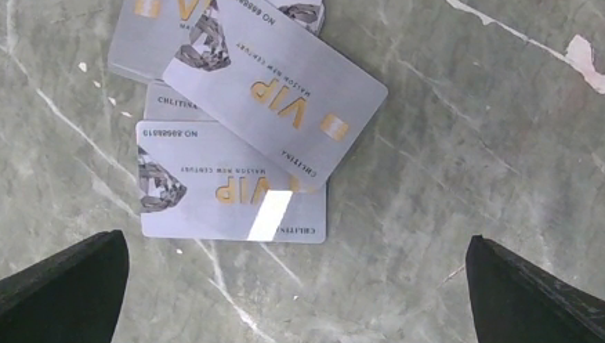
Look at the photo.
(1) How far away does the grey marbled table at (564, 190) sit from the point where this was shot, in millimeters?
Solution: 256 mm
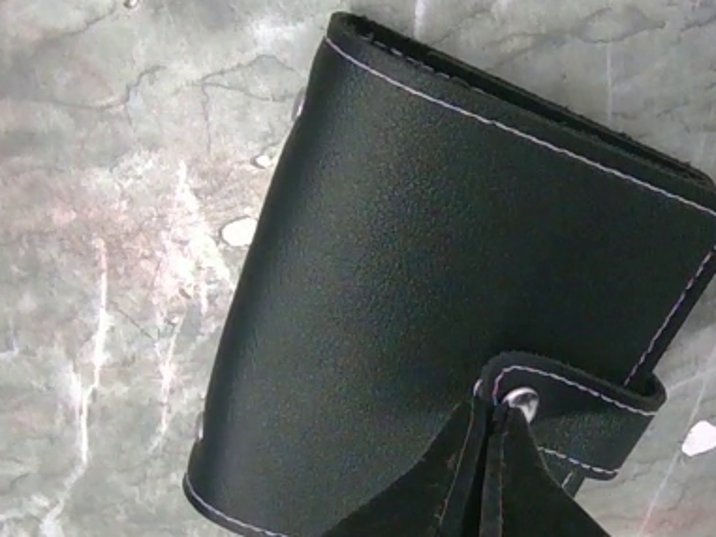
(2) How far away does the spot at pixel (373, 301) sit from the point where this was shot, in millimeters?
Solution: 146 mm
